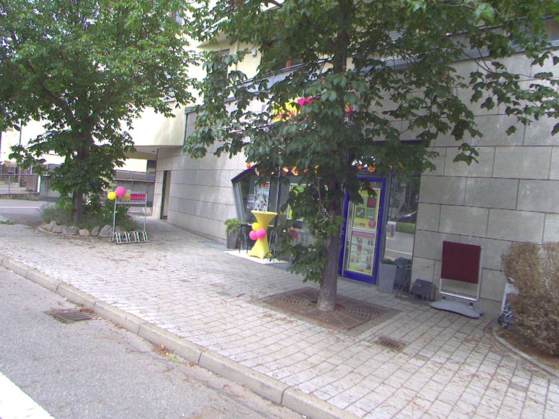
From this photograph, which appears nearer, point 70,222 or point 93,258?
point 93,258

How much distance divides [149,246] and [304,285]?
461cm

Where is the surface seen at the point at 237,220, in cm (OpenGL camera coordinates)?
(-117, -30, -1126)

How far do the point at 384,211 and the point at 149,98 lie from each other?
571 centimetres

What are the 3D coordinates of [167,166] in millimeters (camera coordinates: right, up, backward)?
(-4615, 1692, -16550)

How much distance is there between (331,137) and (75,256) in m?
6.29

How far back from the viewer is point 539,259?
17.0ft

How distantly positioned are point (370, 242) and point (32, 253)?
6905mm

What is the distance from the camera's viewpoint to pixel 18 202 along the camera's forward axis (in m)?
17.5

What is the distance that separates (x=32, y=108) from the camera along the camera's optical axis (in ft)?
33.8

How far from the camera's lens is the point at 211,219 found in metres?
12.7

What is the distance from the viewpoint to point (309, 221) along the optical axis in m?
5.73

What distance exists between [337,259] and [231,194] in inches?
242

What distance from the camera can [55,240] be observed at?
31.7 ft

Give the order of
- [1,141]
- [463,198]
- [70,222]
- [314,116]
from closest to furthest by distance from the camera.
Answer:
1. [314,116]
2. [463,198]
3. [70,222]
4. [1,141]

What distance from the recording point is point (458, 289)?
729 cm

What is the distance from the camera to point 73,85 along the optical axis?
9.72 m

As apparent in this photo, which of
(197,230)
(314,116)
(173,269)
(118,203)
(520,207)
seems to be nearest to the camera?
(314,116)

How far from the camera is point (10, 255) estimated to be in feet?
23.9

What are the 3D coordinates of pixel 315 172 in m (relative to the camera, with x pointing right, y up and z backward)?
(0.49, 0.49, -5.52)

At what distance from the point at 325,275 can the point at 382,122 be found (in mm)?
2455

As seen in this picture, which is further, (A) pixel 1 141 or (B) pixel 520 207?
(A) pixel 1 141

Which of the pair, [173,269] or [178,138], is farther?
[178,138]
